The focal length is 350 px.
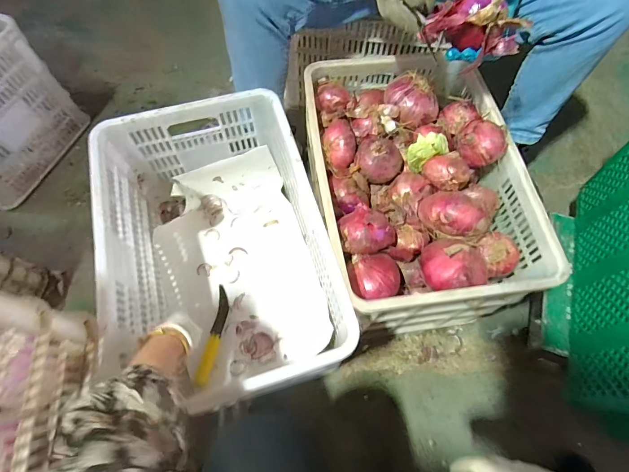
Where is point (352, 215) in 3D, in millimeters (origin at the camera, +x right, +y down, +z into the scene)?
(64, -34, 576)

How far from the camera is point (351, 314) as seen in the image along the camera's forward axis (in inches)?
19.44

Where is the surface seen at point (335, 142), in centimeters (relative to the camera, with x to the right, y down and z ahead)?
(3.9, -17.3, 64.3)

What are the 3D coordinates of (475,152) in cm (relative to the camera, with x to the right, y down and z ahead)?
(29.3, -15.1, 63.1)

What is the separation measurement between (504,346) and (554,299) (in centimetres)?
14.6

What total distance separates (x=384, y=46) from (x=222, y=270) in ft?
2.21

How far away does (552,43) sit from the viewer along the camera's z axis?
2.228 feet

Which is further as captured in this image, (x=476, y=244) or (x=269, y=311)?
(x=269, y=311)

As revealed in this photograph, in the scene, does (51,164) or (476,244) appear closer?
(476,244)

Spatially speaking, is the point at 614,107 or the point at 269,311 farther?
the point at 614,107

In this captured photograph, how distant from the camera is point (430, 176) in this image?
62.6 centimetres

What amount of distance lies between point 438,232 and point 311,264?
0.31m

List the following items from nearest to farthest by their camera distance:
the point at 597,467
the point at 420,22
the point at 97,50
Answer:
the point at 420,22 → the point at 597,467 → the point at 97,50

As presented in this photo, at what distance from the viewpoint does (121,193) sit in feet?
2.21

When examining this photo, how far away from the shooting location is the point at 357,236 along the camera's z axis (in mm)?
554

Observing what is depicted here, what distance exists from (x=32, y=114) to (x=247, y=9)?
653 mm

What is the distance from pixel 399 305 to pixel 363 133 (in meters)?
0.36

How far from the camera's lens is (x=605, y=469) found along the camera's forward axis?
64.3cm

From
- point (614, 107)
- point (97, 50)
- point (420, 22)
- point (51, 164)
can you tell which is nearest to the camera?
point (420, 22)

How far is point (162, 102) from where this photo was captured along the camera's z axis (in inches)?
42.10

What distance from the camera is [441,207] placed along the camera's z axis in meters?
0.57

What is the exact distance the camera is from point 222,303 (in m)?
0.78

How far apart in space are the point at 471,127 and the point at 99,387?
26.71 inches
